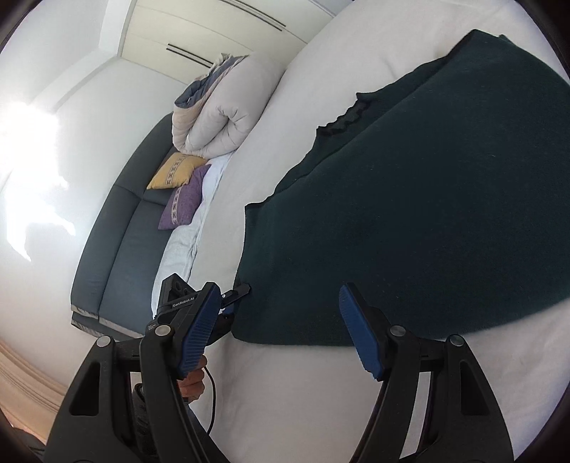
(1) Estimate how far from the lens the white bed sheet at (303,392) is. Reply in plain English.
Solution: The white bed sheet at (303,392) is at a depth of 21.0 cm.
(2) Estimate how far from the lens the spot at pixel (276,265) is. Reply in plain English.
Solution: The spot at pixel (276,265) is at a depth of 30.4 cm.
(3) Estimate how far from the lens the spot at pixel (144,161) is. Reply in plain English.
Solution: The spot at pixel (144,161) is at a depth of 151.4 cm.
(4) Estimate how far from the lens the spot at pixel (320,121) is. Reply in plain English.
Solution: The spot at pixel (320,121) is at a depth of 45.6 cm.
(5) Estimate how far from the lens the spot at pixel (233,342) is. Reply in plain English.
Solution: The spot at pixel (233,342) is at a depth of 39.5 cm.
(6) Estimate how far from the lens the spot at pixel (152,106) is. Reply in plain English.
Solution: The spot at pixel (152,106) is at a depth of 192.3 cm.
